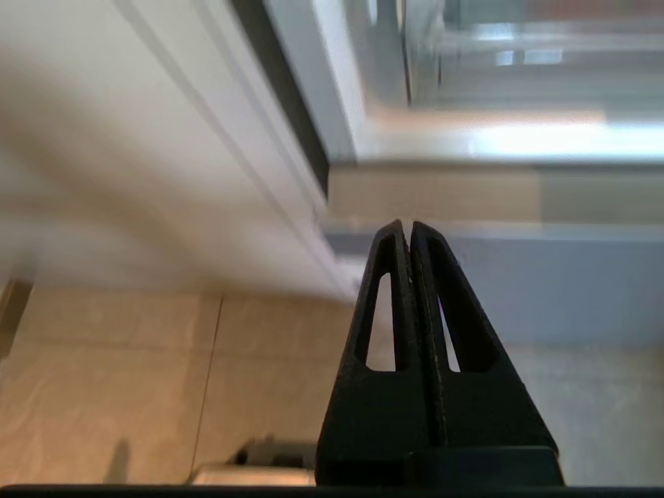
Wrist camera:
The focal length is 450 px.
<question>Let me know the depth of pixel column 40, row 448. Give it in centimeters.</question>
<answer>132 centimeters</answer>
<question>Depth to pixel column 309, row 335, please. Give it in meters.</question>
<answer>1.21 meters</answer>
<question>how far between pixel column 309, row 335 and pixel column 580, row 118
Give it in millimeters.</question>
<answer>954 millimeters</answer>
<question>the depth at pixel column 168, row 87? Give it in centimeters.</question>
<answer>40 centimeters</answer>
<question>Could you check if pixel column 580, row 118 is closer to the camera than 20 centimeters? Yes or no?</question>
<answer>no</answer>
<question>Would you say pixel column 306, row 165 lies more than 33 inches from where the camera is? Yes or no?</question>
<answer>no</answer>
